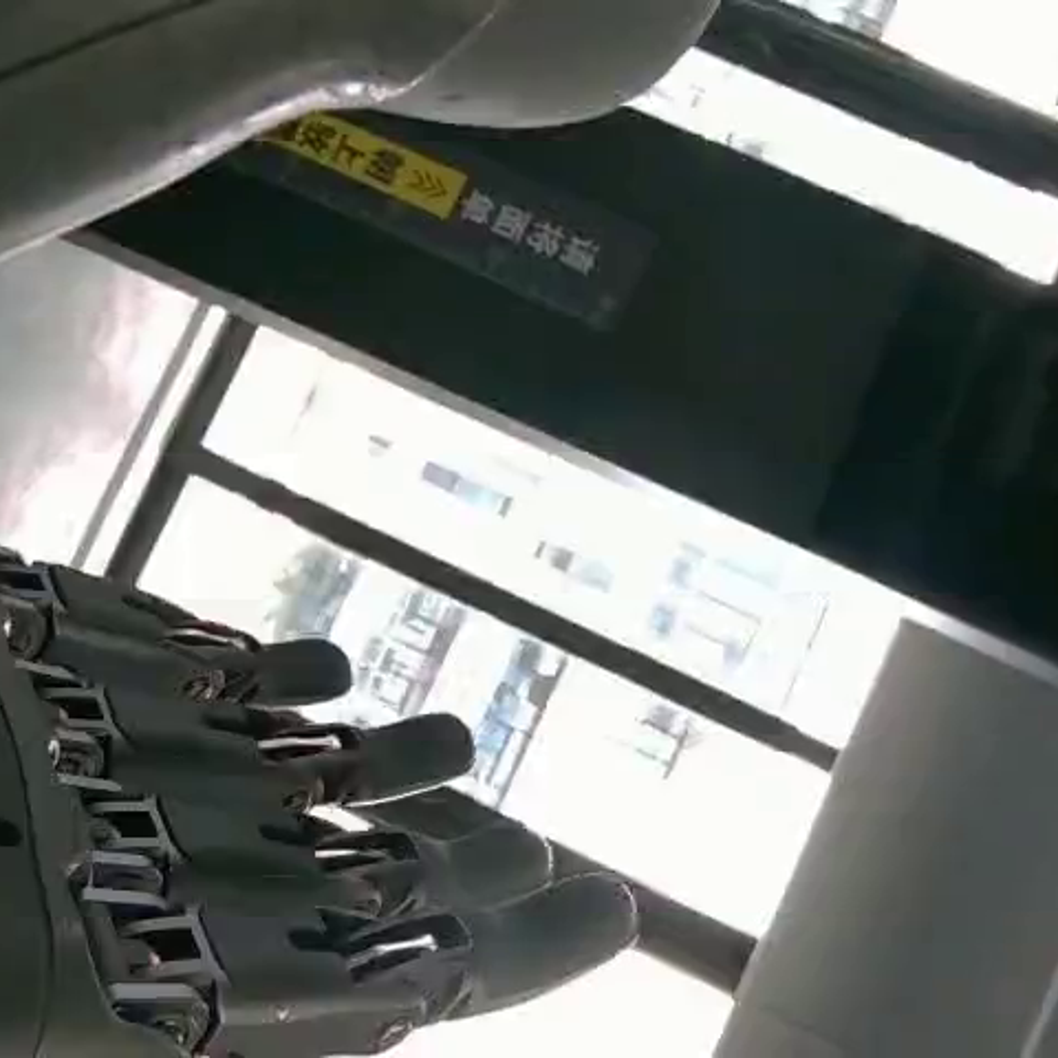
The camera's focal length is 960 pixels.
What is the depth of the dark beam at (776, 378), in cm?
40.1
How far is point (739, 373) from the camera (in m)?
0.39
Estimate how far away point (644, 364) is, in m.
0.39
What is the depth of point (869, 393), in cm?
38.8
